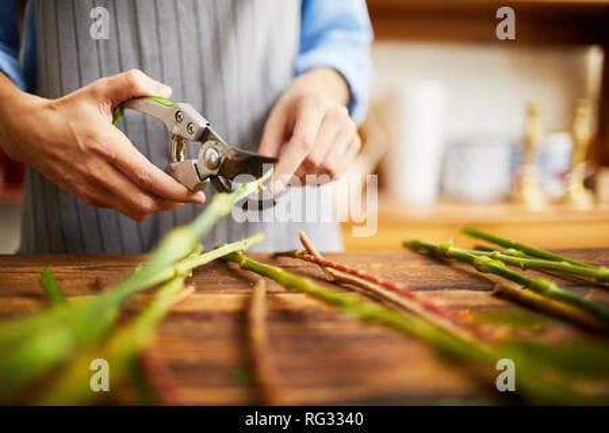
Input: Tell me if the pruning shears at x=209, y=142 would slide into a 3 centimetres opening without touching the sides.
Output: no
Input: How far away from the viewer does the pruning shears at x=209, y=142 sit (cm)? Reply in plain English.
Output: The depth of the pruning shears at x=209, y=142 is 63.6 centimetres.
